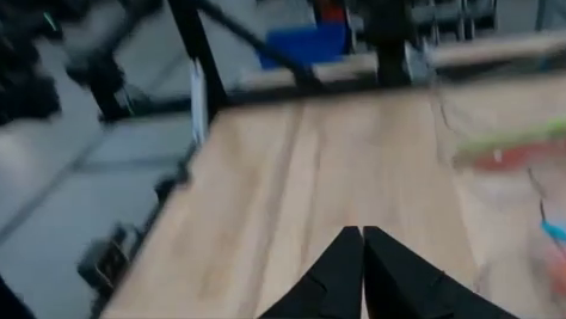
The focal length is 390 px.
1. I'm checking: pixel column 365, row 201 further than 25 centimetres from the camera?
Yes
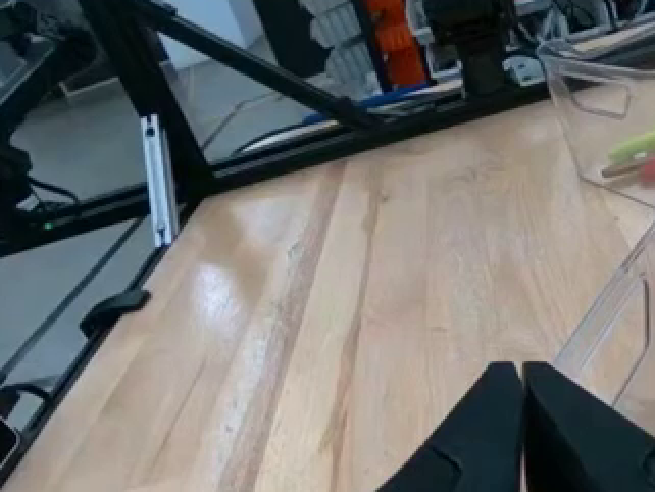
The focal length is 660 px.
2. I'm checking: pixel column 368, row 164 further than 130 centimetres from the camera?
No
